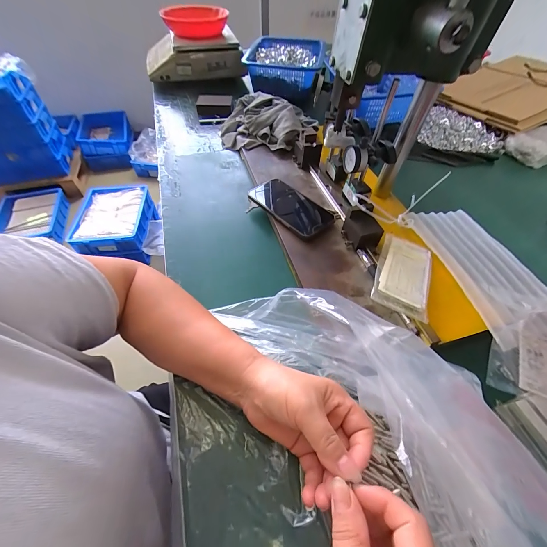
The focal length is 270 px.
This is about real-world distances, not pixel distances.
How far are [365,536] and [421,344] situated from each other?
6.65 inches

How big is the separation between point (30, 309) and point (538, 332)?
0.534 metres

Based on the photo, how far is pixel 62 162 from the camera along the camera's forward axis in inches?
69.09

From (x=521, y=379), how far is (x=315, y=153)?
19.08 inches

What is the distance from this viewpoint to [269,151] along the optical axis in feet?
2.021

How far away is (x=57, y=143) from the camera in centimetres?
179.4

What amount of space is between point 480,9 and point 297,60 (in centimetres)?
66.0

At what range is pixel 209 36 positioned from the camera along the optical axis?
88.2 cm

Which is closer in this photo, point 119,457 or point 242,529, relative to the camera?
point 119,457

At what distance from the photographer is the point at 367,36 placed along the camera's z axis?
28.6 cm

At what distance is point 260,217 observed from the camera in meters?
0.512

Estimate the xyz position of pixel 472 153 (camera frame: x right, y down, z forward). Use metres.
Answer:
(0.469, -0.282, 0.627)

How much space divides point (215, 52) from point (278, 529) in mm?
1136

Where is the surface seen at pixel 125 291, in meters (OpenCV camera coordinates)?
(-0.176, 0.022, 0.316)

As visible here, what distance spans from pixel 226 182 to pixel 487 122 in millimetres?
682

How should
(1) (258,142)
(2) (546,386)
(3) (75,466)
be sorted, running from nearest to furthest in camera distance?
(3) (75,466)
(2) (546,386)
(1) (258,142)

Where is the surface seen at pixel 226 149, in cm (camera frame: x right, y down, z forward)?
(-11.6, -30.9, 66.4)

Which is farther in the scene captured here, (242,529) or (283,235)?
(283,235)

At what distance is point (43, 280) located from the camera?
0.216m

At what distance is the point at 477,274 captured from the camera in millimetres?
402

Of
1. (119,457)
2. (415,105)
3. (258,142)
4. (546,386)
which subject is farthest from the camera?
(258,142)

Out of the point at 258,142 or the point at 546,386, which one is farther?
the point at 258,142

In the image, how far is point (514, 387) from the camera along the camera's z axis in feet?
0.964
